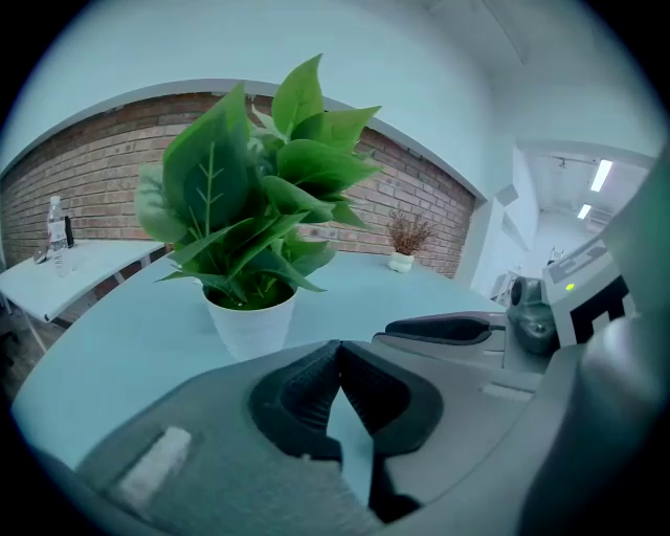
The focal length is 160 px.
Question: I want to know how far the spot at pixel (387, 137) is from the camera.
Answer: 0.699m

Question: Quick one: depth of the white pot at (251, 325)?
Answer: 0.128m

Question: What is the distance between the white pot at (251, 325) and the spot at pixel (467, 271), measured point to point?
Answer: 1.769m

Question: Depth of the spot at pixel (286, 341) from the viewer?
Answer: 0.209m

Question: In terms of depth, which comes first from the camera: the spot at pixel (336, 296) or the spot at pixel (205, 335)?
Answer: The spot at pixel (205, 335)

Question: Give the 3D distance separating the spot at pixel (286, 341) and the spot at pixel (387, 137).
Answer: 1.008m

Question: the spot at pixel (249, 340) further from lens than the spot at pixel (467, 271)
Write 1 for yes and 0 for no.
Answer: 0

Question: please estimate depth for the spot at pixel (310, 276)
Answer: 0.441m

